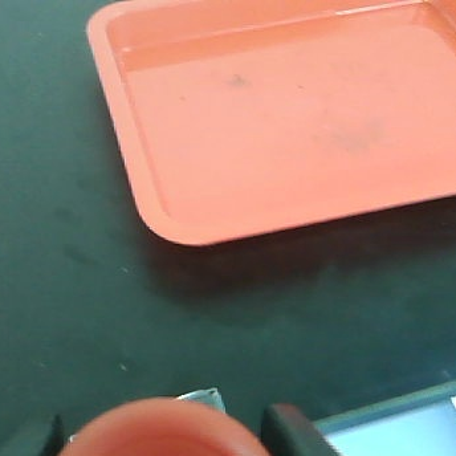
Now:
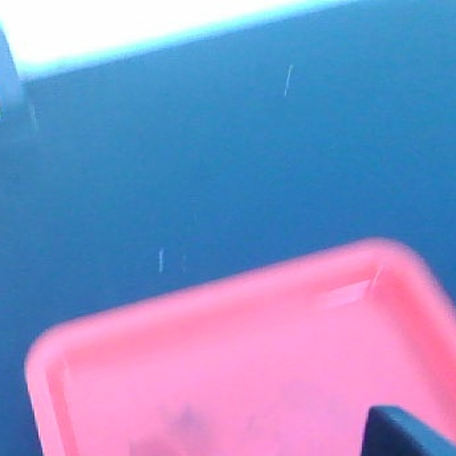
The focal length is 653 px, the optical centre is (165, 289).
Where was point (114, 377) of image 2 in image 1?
[169, 50]
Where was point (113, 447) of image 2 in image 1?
[166, 96]
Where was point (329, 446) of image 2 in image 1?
[374, 104]
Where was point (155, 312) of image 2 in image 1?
out of view
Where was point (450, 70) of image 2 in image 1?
out of view
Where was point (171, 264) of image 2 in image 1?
out of view
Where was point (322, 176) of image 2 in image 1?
out of view
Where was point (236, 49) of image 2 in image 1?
out of view
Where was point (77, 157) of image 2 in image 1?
out of view
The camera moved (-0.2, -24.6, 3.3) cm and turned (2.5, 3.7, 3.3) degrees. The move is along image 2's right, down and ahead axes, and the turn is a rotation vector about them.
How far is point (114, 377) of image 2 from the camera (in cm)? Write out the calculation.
In image 1: (169, 50)
Lens distortion: small
Corrected for the turn = (169, 50) rotated by (-2.5, -3.7, -3.3) degrees = (114, 83)
Shift in y = 83 - 377 = -294 px
Pixels from centre = 83 - 289 = -206 px
Depth = (focal length * move down - pixels from centre * move ahead) / shift = (653 * (-24.6) - (-206) * 3.3) / (-294) = (-16063.8 - (-679.8)) / (-294) = -15384 / (-294) = 52.3 cm
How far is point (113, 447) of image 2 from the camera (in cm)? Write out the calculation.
In image 1: (166, 96)
Lens distortion: small
Corrected for the turn = (166, 96) rotated by (-2.5, -3.7, -3.3) degrees = (114, 128)
Shift in y = 128 - 447 = -319 px
Pixels from centre = 128 - 289 = -161 px
Depth = (focal length * move down - pixels from centre * move ahead) / shift = (653 * (-24.6) - (-161) * 3.3) / (-319) = (-16063.8 - (-531.3)) / (-319) = -15532.5 / (-319) = 48.7 cm
